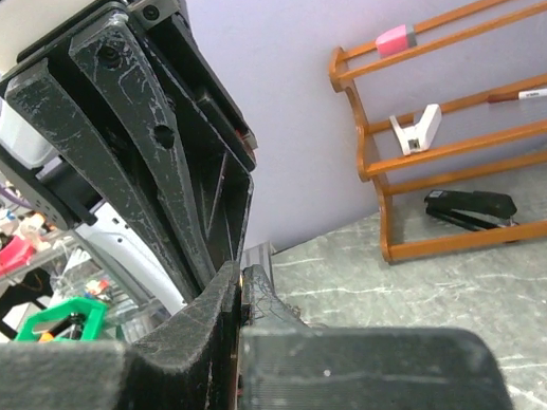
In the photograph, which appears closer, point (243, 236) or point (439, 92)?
point (243, 236)

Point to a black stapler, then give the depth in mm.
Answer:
(470, 207), 641 mm

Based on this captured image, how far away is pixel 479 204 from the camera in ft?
2.048

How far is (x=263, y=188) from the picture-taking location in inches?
31.39

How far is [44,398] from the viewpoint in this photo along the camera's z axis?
30 mm

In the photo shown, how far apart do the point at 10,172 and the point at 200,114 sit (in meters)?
0.354

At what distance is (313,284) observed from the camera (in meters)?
0.717

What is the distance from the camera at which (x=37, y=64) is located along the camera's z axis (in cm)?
15.0

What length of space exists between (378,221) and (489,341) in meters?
0.307

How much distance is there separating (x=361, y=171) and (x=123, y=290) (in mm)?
565

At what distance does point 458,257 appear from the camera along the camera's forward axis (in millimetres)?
633

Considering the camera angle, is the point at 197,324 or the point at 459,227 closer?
the point at 197,324

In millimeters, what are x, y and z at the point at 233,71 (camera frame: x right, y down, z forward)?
(-66, -217, 682)

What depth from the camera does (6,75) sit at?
0.513 feet

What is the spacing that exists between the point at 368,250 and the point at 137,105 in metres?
0.623

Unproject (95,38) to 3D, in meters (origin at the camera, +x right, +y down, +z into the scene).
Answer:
(-0.060, -0.056, 0.140)

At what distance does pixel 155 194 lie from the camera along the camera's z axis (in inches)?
6.67
